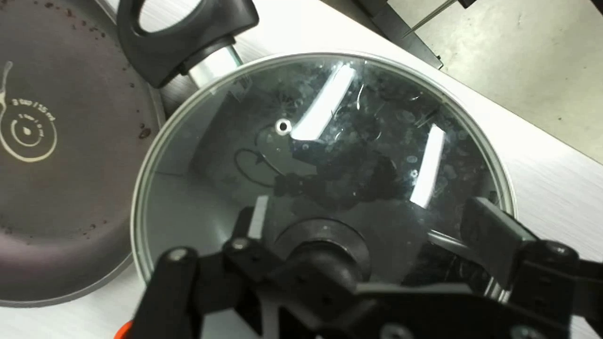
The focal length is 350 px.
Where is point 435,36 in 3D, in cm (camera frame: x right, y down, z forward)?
(43.2, -43.6, 112.1)

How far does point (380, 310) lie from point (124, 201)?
12.85 inches

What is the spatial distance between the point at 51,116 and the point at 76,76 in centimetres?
4.7

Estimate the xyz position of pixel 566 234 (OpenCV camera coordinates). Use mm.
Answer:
(253, 60, 331)

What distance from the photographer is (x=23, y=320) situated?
0.391 m

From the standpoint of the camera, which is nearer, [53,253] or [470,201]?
[470,201]

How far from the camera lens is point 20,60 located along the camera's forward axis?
0.319 m

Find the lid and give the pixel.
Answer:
(211, 155)

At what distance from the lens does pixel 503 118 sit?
310 mm

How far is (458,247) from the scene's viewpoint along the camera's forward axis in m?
0.200

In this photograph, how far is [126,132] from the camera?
32.6 centimetres

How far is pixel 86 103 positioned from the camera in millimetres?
322

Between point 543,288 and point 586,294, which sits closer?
point 543,288

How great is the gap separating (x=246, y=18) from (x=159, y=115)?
10.9 cm

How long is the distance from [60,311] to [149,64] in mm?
330

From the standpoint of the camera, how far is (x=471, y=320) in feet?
0.284

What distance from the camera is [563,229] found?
1.082 feet

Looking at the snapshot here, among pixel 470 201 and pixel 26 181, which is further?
pixel 26 181
